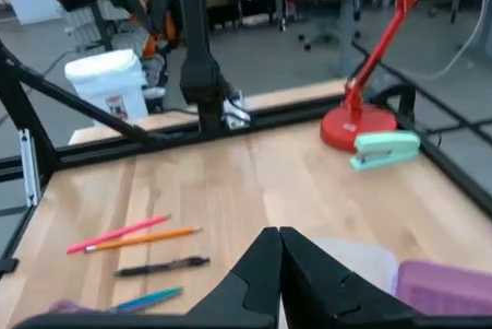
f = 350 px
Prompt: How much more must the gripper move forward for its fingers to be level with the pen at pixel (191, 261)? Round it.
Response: 13 inches

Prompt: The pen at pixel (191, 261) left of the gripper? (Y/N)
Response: Y

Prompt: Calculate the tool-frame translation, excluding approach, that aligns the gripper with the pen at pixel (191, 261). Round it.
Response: 3 inches left; 9 inches down

